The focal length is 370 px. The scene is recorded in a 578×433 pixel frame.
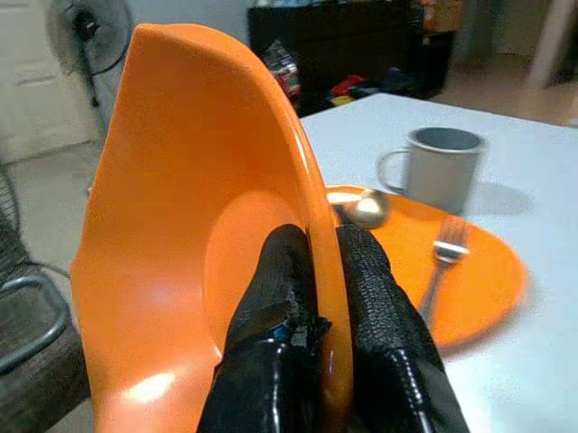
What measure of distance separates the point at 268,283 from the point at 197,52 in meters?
0.075

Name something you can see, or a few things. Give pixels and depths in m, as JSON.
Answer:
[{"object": "orange plate", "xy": [474, 265], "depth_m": 0.340}, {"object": "fork", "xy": [442, 262], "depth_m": 0.348}, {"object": "spoon", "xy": [361, 210], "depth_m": 0.413}]

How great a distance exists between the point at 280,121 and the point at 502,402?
26.4 centimetres

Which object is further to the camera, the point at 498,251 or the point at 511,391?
the point at 498,251

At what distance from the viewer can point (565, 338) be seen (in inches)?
11.01

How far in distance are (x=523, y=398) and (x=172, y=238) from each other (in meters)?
0.251

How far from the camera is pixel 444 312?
0.976ft

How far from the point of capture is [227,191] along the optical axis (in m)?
0.164

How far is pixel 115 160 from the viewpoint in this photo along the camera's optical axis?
0.177 meters

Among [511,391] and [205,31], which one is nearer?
[205,31]

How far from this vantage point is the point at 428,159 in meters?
0.396

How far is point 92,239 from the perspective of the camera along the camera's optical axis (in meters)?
0.200

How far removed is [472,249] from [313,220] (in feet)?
1.117

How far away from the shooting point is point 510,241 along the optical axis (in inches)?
15.12

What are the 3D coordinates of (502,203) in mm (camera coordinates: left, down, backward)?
(-268, -11, -454)

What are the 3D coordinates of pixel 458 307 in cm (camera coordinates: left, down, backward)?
(-14.1, 7.9, -30.1)

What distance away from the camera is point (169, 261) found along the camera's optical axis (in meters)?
0.197

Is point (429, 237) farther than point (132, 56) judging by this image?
Yes
